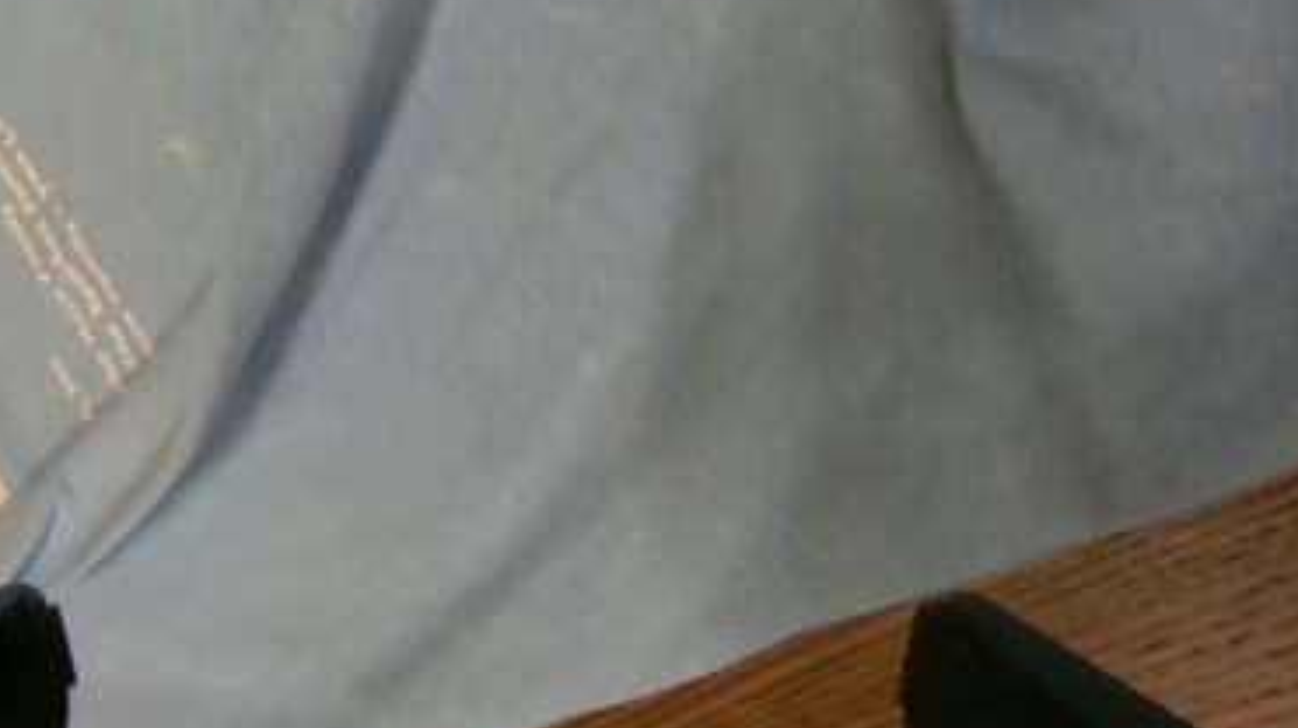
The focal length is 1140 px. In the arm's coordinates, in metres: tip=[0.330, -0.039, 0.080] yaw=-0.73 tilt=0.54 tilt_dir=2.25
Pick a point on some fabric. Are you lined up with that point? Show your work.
Fabric: at (792, 75)
Where the gripper would land: (797, 292)
Error right in the picture ≈ -0.005 m
Error up in the picture ≈ 0.032 m
Picture right, in the arm's axes = (cos(yaw), sin(yaw)) = (cos(-0.73), sin(-0.73)) = (0.745, -0.667)
Picture up, in the arm's axes = (-sin(yaw), cos(yaw)) = (0.667, 0.745)
Move = error right · picture right + error up · picture up = -0.005 · (0.745, -0.667) + 0.032 · (0.667, 0.745) = (0.018, 0.027) m
Goal = tip + move = (0.330, -0.039) + (0.018, 0.027) = (0.348, -0.012) m
Distance to move = √(0.018² + 0.027²) = 0.032 m
Lined up (within 0.02 m)? 0.032 ≥ 0.02, so no
